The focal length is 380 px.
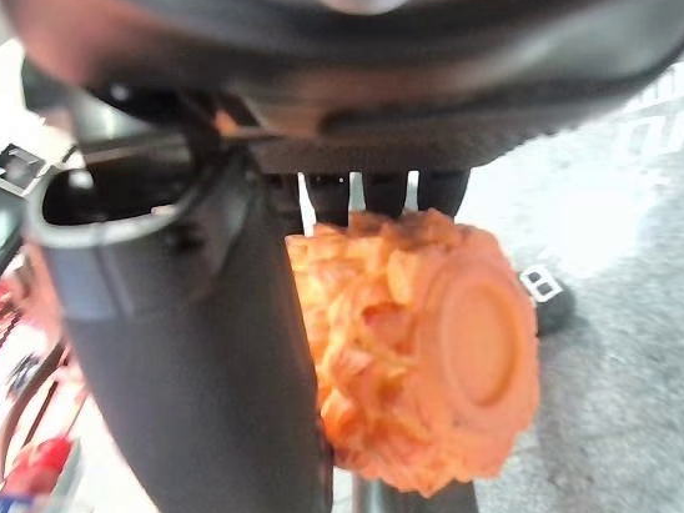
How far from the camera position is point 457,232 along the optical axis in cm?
10.5

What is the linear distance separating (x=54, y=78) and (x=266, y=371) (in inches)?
1.94

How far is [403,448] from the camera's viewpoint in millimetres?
88

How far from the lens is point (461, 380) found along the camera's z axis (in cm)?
9.1

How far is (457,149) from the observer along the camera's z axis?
2.57 inches

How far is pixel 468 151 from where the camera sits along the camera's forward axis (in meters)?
0.067

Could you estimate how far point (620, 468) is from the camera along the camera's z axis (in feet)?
0.546

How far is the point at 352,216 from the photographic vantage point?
0.394 feet

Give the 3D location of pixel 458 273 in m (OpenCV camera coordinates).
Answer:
(0.030, 0.005, 0.097)

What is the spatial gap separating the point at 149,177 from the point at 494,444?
9.9 centimetres

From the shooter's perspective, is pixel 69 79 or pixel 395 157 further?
pixel 395 157

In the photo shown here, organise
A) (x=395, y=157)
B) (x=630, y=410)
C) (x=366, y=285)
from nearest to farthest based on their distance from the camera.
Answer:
(x=395, y=157) → (x=366, y=285) → (x=630, y=410)

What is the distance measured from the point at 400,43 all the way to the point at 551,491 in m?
0.220

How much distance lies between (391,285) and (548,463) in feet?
0.543

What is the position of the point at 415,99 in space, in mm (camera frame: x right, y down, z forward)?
(9, -20, 49)

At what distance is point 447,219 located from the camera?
0.106 m

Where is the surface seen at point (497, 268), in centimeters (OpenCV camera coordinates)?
(4.3, 0.4, 10.5)

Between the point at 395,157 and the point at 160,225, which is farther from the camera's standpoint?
the point at 395,157

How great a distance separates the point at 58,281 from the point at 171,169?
0.020 meters

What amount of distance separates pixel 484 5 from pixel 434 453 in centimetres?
8.9

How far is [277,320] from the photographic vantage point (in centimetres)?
6.2

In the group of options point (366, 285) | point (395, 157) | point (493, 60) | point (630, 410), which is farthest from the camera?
point (630, 410)

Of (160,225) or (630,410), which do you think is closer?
(160,225)
